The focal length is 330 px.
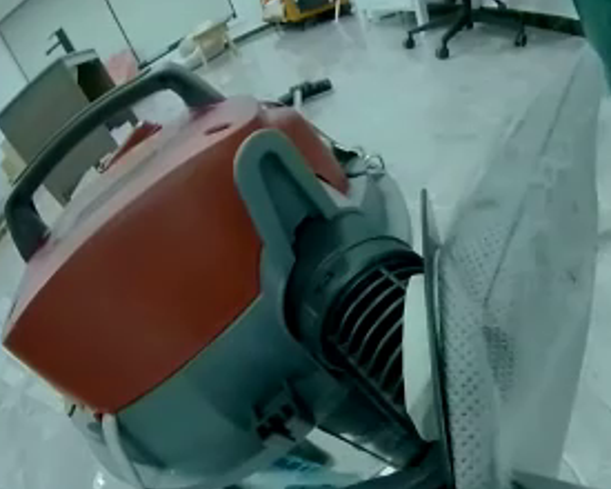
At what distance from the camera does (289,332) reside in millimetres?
149

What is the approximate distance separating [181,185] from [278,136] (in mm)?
45

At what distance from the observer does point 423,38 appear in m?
1.808

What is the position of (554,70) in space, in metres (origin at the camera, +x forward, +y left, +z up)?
(1.018, -0.869, 0.742)

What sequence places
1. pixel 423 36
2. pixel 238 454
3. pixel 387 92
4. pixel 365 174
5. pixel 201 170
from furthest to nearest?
pixel 423 36 > pixel 387 92 > pixel 365 174 > pixel 238 454 > pixel 201 170

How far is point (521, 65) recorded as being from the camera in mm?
1135

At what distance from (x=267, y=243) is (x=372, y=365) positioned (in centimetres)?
6.2

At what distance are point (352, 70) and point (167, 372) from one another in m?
1.913

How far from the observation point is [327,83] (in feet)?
5.192

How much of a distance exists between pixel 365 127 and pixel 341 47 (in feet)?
4.994

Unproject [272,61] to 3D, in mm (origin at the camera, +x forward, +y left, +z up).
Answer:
(2908, 360, 1517)

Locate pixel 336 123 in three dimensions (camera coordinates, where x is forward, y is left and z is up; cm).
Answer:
(128.3, -9.5, 44.9)

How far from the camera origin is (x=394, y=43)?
195.1 cm

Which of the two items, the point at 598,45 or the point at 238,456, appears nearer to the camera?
the point at 238,456

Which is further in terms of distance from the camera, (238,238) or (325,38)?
(325,38)

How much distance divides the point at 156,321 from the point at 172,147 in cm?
7.8

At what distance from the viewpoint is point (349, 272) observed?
118mm

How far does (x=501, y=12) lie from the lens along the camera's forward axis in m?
1.621

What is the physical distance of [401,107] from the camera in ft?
3.862

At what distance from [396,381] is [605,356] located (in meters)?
0.455

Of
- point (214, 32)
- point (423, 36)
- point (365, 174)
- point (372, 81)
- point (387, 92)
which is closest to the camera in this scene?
point (365, 174)

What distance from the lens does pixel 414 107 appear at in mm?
1136

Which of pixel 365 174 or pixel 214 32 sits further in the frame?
pixel 214 32
